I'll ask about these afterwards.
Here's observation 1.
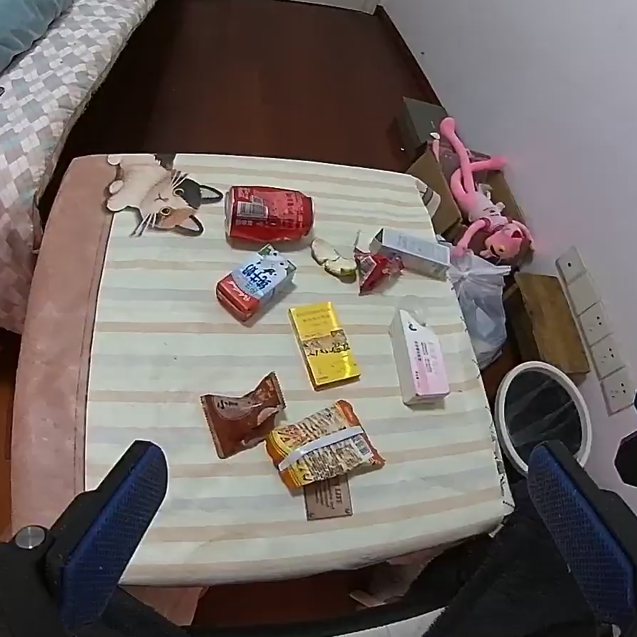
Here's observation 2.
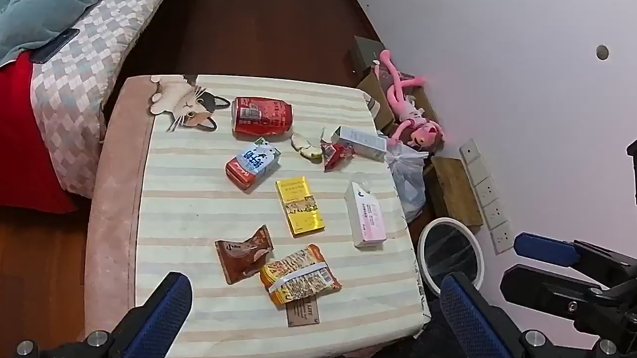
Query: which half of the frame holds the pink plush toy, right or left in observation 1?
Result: Right
